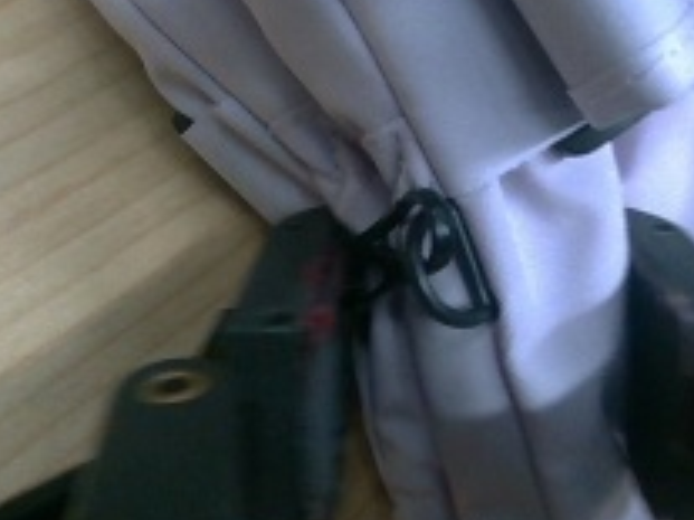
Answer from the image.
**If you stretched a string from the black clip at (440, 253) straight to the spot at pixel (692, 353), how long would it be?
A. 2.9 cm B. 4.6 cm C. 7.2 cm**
A

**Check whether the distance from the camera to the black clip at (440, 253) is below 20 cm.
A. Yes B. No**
A

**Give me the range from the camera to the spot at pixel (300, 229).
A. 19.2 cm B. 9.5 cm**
B

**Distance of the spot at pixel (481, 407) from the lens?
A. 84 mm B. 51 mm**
A

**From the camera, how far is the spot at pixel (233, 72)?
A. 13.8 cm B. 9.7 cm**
B

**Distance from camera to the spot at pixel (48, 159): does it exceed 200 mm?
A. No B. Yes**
A

